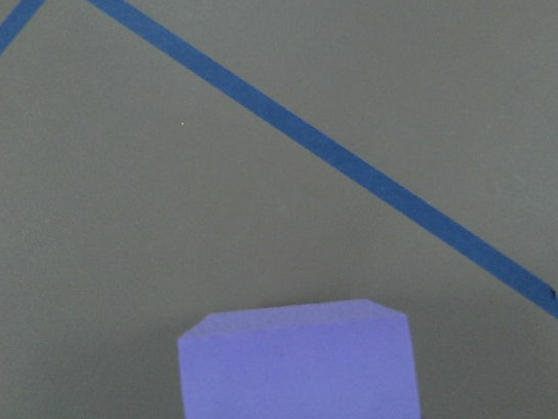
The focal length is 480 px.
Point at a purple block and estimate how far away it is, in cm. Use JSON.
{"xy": [323, 362], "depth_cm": 13.6}
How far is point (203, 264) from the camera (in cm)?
20.5
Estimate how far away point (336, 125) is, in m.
0.213
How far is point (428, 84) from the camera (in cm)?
21.4
